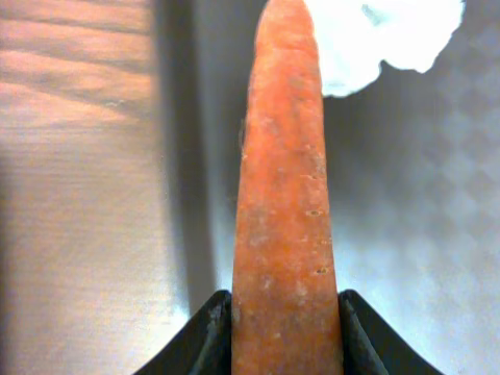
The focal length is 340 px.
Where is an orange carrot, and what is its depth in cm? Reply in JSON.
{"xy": [286, 328], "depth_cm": 7.6}
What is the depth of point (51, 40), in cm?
14.6
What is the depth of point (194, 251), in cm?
15.1
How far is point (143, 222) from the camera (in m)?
0.151
